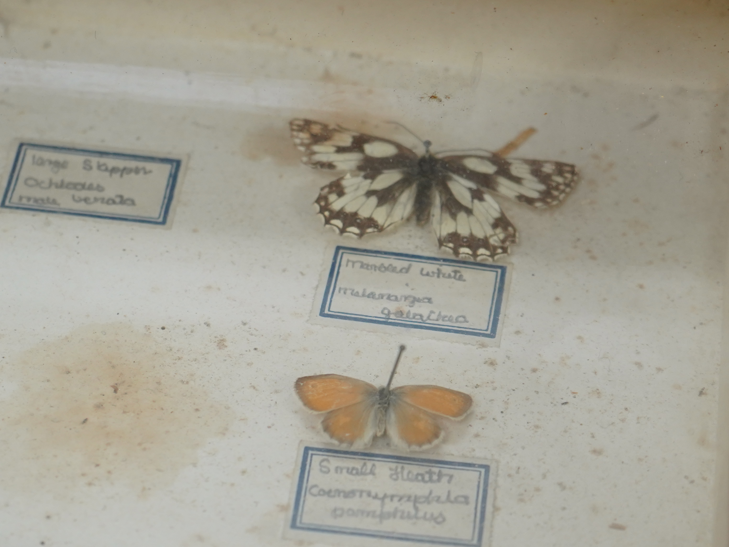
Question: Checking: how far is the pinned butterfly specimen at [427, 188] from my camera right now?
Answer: 407 millimetres.

